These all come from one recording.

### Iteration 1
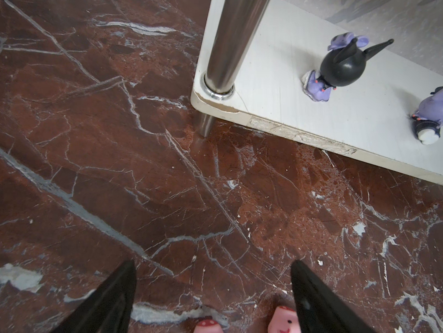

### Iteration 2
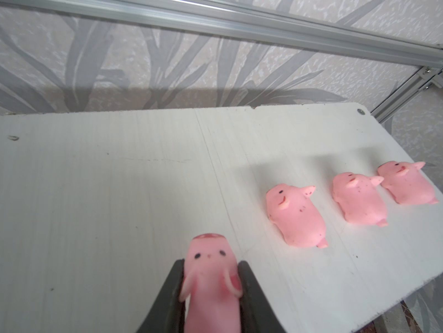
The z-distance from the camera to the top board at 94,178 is 5.1 inches.
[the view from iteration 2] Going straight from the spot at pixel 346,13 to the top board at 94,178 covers 17.4 inches.
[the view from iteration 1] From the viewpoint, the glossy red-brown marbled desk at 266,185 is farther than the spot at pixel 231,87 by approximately 2.2 inches.
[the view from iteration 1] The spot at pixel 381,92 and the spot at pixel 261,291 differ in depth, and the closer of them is the spot at pixel 261,291.
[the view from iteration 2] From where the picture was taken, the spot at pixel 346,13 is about 12.8 inches away.
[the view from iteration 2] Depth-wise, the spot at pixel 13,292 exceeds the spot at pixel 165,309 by 1.1 inches.
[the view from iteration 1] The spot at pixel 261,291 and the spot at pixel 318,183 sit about 5.6 inches from each other.
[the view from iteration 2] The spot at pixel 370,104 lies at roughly 22.4 inches from the camera.
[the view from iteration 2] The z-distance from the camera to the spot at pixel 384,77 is 19.3 inches.
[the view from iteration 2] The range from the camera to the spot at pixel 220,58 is 13.0 inches.
